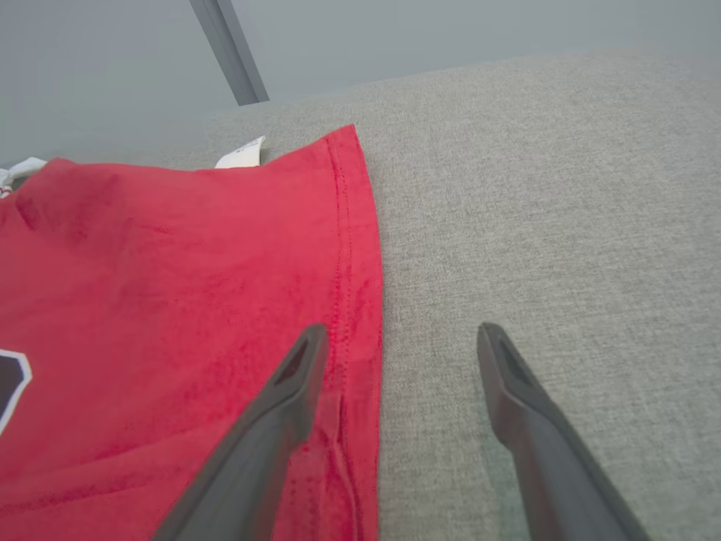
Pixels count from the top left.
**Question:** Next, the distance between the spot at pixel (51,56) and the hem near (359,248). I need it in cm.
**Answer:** 72.3

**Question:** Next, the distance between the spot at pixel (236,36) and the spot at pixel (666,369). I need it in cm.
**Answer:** 65.3

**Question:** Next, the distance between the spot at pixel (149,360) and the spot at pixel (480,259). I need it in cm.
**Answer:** 12.7

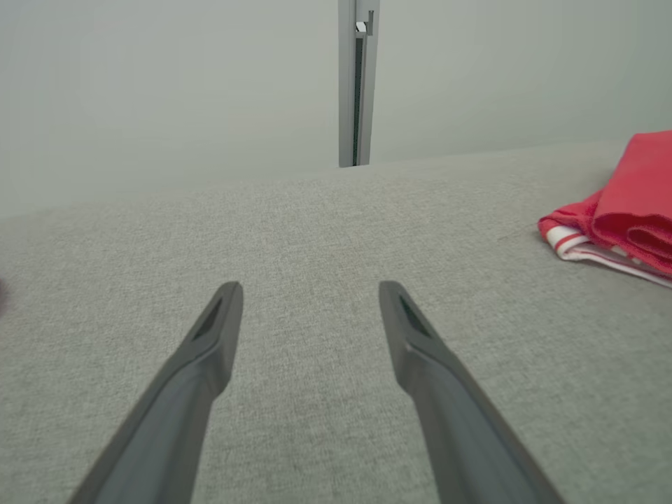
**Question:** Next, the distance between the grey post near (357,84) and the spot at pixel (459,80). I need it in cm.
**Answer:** 19.2

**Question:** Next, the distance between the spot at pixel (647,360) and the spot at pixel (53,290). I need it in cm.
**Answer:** 33.0

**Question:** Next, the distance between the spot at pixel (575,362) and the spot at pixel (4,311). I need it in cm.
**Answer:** 31.4

